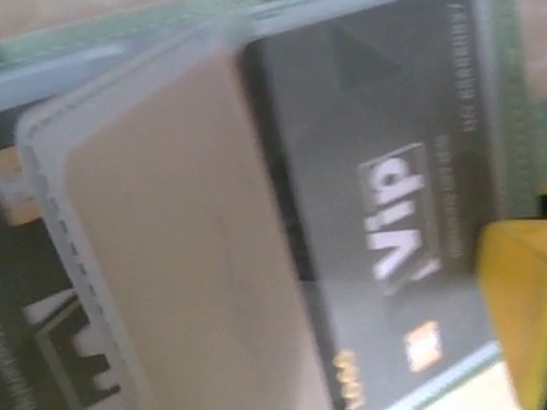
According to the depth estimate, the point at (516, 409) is 165 millimeters from the camera.
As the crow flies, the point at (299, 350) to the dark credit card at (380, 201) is 34 millimeters.
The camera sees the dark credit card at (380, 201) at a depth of 124 millimeters.
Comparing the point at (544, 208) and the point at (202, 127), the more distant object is the point at (544, 208).
